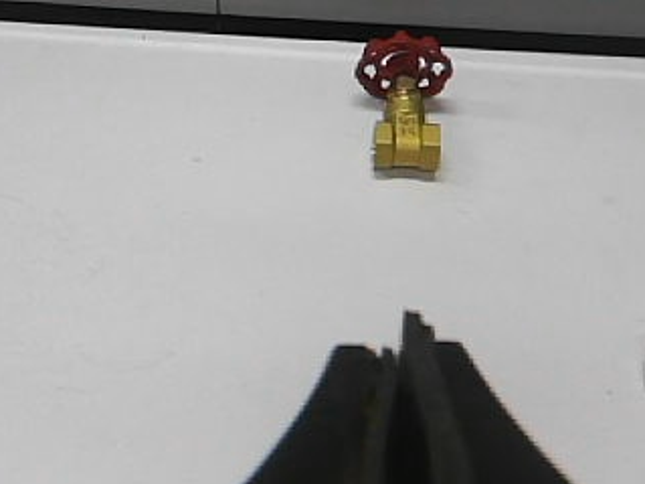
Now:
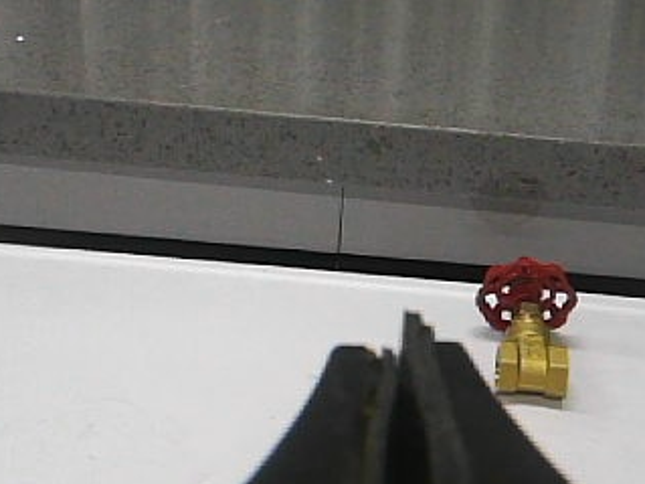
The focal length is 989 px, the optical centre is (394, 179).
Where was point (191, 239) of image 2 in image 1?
[62, 4]
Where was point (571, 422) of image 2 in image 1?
[441, 194]
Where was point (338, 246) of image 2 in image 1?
[212, 7]
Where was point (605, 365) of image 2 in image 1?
[475, 130]
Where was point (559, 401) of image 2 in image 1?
[431, 174]
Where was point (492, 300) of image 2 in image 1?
[371, 71]
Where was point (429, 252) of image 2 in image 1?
[310, 11]
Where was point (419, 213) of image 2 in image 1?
out of view
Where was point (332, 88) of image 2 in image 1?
out of view
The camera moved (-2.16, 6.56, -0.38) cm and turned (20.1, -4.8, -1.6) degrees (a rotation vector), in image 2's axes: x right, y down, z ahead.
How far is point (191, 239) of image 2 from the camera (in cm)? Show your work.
In image 1: (62, 4)
Lens distortion: small
Corrected for the turn = (62, 4) rotated by (-20.1, 4.8, 1.6) degrees = (153, 347)
Shift in y = 347 − 239 = 108 px
Pixels from centre = 347 − 179 = 168 px
Depth = (focal length × move down − pixels from centre × move ahead) / shift = (989 × 6.56 − 168 × (-0.38)) / 108 = (6487.84 − (-63.84)) / 108 = 6551.68 / 108 = 60.7 cm
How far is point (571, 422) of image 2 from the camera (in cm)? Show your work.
In image 1: (441, 194)
Lens distortion: small
Corrected for the turn = (441, 194) rotated by (-20.1, 4.8, 1.6) degrees = (526, 563)
Shift in y = 563 − 422 = 141 px
Pixels from centre = 563 − 179 = 384 px
Depth = (focal length × move down − pixels from centre × move ahead) / shift = (989 × 6.56 − 384 × (-0.38)) / 141 = (6487.84 − (-145.92)) / 141 = 6633.76 / 141 = 47.0 cm
